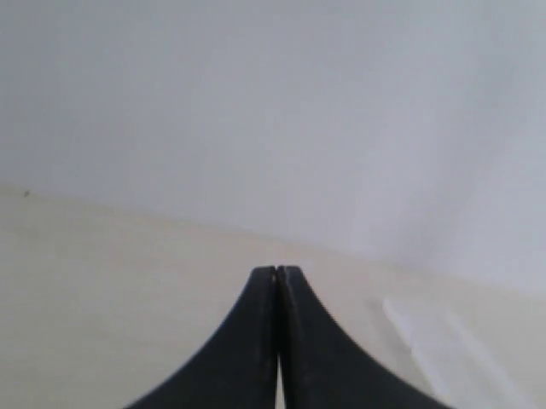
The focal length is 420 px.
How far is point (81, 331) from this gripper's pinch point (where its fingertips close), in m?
0.369

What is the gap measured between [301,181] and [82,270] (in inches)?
13.71

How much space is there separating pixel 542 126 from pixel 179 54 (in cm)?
58.8

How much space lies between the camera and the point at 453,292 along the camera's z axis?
712 mm

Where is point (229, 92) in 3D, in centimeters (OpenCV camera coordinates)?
(-6.2, -13.8, 62.6)

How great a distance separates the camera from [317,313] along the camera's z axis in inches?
3.50

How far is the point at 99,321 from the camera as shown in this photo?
1.428 ft

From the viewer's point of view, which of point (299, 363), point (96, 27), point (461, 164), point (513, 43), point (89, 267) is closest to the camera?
point (299, 363)

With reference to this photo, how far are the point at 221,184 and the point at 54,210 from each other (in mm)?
246

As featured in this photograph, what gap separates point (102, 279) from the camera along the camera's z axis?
50.0 centimetres

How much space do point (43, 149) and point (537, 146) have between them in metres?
0.785

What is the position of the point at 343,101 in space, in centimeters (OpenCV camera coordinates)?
(11.1, -12.9, 64.7)

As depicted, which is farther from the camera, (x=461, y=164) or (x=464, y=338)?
(x=461, y=164)

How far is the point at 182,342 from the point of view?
43.8 centimetres

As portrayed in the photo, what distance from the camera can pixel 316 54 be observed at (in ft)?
2.024

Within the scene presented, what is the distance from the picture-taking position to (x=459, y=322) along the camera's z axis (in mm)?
628

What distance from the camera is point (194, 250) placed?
0.614m

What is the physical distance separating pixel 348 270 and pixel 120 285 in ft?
1.166

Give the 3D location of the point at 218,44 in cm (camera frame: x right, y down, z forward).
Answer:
(-7.5, -20.1, 60.1)

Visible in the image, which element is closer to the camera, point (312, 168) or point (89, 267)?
point (89, 267)

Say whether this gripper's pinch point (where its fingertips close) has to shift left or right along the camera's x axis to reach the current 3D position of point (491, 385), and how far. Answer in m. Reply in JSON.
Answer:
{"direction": "right", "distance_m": 0.263}

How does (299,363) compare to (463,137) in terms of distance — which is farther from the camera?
(463,137)

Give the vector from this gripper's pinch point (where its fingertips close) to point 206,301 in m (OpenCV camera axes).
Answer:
(-0.080, 0.110, 0.393)

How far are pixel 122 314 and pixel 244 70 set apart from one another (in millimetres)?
368

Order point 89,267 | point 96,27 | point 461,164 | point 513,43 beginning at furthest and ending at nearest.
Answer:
point 461,164
point 513,43
point 96,27
point 89,267

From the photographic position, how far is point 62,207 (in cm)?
63.3

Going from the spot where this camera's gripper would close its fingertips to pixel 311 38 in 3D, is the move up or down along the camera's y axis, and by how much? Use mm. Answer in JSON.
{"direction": "up", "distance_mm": 243}
